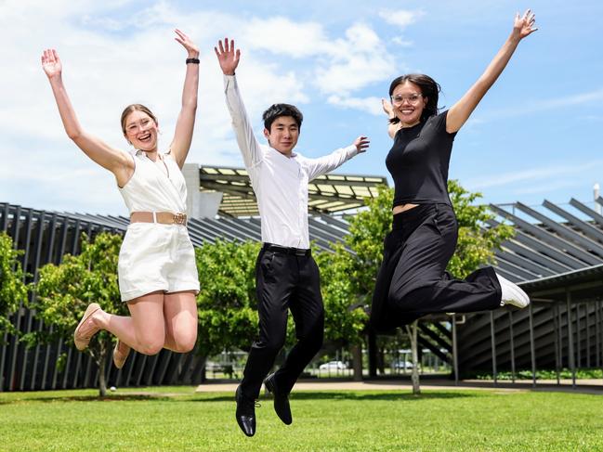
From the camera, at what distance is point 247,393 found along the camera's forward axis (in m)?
5.74

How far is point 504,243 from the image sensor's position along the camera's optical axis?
133 feet

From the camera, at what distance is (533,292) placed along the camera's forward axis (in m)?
33.1

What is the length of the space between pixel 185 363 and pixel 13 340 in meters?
13.0

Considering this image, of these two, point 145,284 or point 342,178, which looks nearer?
point 145,284

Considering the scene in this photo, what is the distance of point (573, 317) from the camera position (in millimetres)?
40524

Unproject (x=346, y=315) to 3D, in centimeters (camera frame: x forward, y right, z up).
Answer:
(2734, 149, -299)

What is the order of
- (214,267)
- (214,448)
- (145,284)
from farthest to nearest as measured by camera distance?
1. (214,267)
2. (214,448)
3. (145,284)

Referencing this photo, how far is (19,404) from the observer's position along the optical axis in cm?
2752

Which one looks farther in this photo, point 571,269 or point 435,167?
point 571,269

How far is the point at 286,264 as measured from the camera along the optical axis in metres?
5.63

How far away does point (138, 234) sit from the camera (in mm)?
5446

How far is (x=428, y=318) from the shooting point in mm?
38528

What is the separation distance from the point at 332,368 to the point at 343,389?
38.9 metres

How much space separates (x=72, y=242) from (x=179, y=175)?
112ft

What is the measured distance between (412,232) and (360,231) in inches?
869

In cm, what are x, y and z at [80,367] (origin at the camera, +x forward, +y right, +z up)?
(3947, -1069, -683)

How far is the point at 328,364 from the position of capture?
223 ft

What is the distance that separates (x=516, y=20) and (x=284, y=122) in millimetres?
1754

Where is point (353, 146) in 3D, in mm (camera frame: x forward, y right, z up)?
(6656, 424, 652)

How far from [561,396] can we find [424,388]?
9.37 m

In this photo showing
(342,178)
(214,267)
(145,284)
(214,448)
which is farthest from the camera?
(342,178)

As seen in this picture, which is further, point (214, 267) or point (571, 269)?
point (571, 269)
